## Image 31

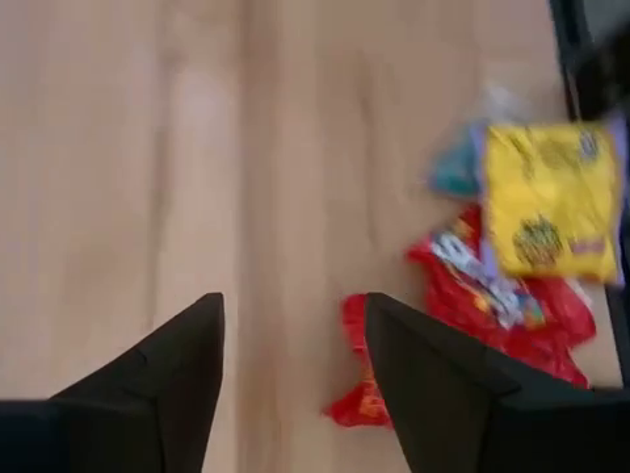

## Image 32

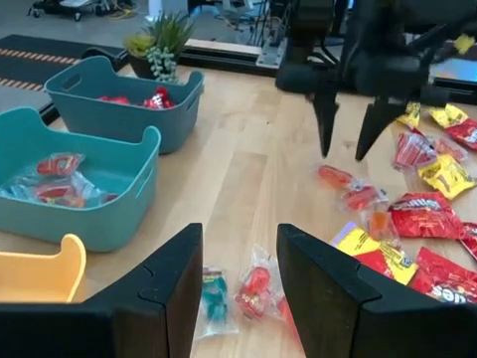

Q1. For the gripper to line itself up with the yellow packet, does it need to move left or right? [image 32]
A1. Right

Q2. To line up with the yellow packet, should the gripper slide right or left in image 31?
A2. Right

